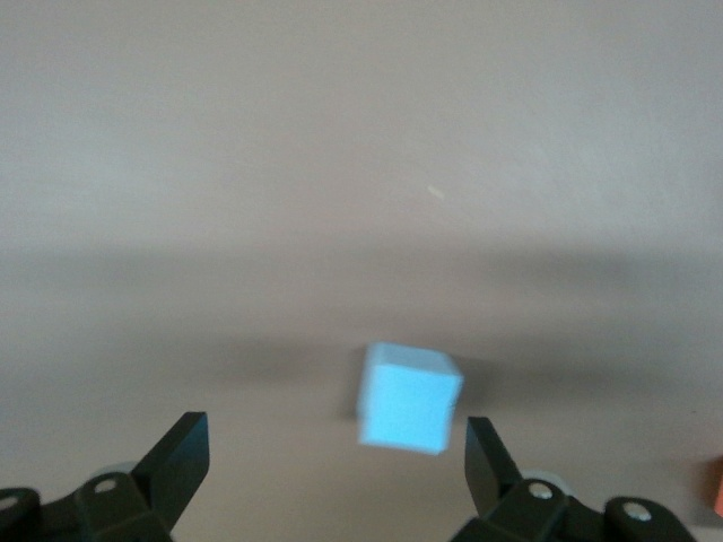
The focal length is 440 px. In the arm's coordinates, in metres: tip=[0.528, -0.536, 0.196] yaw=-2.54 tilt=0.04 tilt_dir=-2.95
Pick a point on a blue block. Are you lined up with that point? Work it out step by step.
Blue block: pixel (409, 399)
Going straight down, the gripper lands at: (343, 326)
Offset right in the picture ≈ 0.046 m
Offset up in the picture ≈ -0.041 m
Picture right, in the arm's axes = (cos(yaw), sin(yaw)) = (cos(-2.54), sin(-2.54)) = (-0.824, -0.566)
Picture up, in the arm's axes = (-sin(yaw), cos(yaw)) = (0.566, -0.824)
Move = offset right × picture right + offset up × picture up = 0.046 × (-0.824, -0.566) + (-0.041) × (0.566, -0.824) = (-0.061, 0.008) m
Goal = tip + move = (0.528, -0.536) + (-0.061, 0.008) = (0.467, -0.528) m
Distance to move = √((-0.061)² + 0.008²) = 0.062 m
Lined up (within 0.02 m)? 0.062 ≥ 0.02, so no
